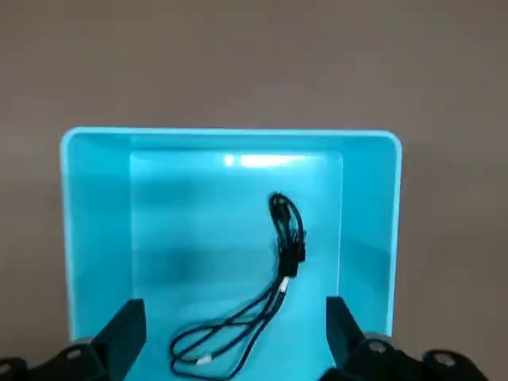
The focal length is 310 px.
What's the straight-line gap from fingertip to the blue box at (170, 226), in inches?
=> 7.2 inches
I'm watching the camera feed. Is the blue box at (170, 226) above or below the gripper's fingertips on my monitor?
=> above
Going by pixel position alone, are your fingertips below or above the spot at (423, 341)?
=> above
